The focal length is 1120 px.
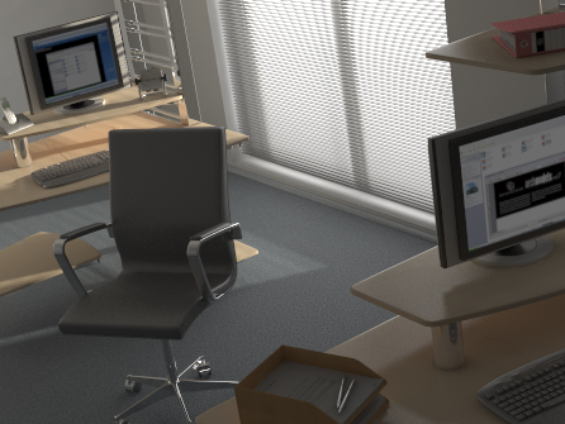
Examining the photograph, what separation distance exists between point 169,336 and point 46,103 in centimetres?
177

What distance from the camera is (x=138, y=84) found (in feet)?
17.5

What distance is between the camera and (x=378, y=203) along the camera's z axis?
5962 mm

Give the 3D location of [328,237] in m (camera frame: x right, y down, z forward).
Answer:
(0.24, 0.13, 5.76)

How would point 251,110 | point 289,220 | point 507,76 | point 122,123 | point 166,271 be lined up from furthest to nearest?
point 251,110, point 289,220, point 122,123, point 507,76, point 166,271

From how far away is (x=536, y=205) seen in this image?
3131mm

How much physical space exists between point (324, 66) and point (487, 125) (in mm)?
3001

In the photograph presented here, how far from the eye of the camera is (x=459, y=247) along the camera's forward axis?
3070 millimetres

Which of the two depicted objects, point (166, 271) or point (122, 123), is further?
point (122, 123)

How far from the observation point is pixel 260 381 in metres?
2.91

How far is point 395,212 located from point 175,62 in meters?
1.40

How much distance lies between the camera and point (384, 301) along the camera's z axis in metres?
3.04

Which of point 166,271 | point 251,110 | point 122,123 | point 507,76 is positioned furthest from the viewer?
point 251,110

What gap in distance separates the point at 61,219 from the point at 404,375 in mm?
3942

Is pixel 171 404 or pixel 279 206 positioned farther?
pixel 279 206

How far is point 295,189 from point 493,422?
3758 millimetres

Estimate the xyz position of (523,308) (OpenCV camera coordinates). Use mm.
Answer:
(689, 275, 3234)

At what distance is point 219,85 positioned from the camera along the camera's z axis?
6739 millimetres

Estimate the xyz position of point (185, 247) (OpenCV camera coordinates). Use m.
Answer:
(-0.37, 0.14, 4.32)

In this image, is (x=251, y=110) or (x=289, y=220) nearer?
(x=289, y=220)

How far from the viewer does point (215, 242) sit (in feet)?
14.0

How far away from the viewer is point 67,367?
15.9ft

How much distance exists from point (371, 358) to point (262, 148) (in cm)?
373
